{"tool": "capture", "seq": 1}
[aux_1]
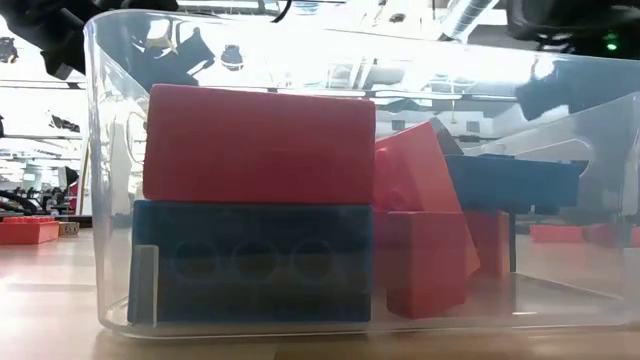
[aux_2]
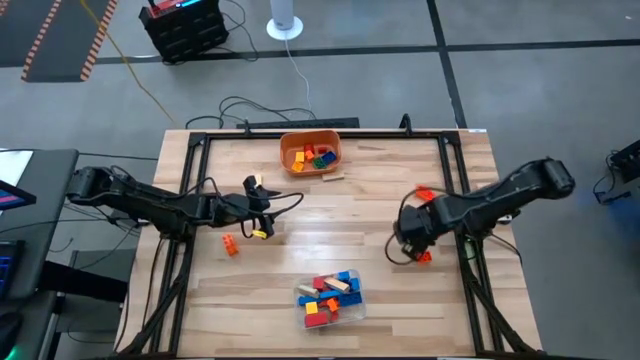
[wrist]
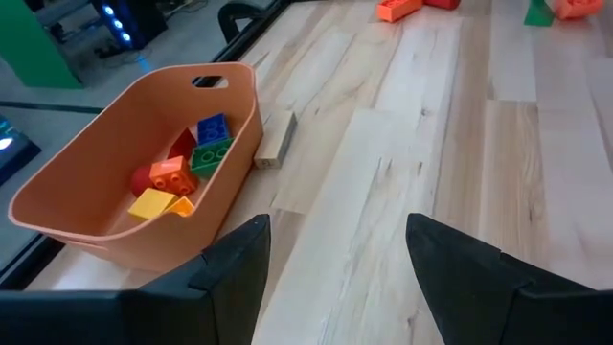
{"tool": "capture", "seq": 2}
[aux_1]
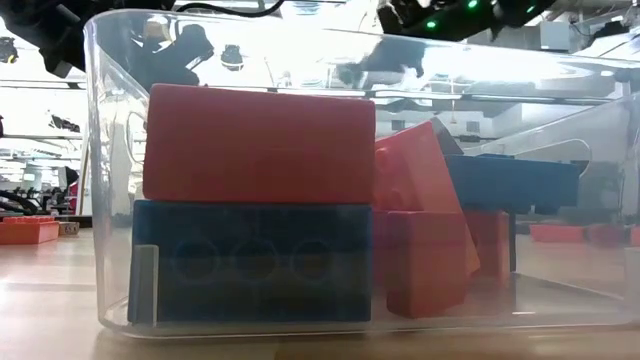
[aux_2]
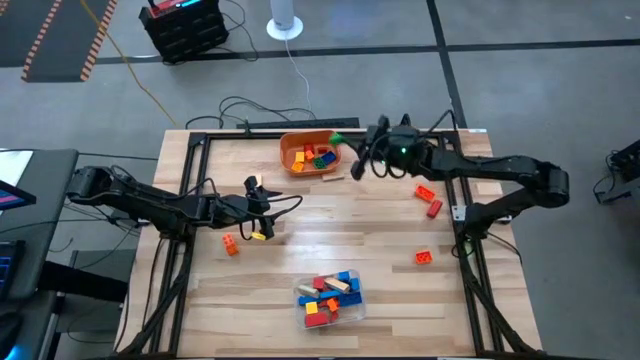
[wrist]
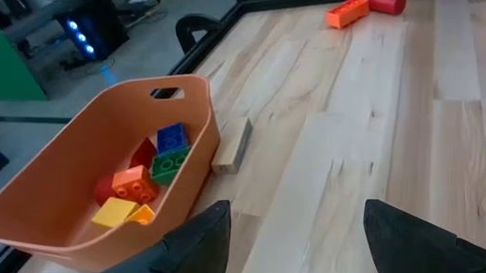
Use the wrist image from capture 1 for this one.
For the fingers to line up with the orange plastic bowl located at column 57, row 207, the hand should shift 22.3 cm left.
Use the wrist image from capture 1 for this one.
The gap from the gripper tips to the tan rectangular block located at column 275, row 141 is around 22.2 cm.
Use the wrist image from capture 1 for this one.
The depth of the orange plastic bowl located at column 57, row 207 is 25.9 cm.
